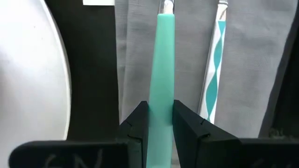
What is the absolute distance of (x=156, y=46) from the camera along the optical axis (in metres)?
0.097

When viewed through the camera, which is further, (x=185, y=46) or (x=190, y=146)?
(x=185, y=46)

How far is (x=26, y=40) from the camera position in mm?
118

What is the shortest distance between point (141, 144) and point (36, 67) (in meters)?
0.112

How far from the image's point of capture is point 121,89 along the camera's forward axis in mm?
125

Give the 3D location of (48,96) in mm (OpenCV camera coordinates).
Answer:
(-83, 10, 124)

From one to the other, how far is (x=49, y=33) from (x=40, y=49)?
17mm

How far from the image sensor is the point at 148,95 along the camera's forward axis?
0.123 metres

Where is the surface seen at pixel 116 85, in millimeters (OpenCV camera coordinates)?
(-27, 1, 126)

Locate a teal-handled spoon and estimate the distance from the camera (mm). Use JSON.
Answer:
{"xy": [161, 61], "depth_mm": 97}

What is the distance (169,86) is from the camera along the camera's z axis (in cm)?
9.9

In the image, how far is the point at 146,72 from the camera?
12.0cm

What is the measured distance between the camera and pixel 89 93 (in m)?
0.129

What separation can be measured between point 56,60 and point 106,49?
0.126 ft

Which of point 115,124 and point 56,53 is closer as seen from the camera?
point 56,53

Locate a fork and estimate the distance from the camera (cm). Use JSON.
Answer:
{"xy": [214, 70], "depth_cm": 11.6}

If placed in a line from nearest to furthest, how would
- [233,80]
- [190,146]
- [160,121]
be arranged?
[190,146] < [160,121] < [233,80]

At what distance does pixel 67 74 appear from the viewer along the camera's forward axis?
106 millimetres

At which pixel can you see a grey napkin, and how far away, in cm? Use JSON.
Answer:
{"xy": [135, 56], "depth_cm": 11.7}

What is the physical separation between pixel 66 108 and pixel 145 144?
0.258ft
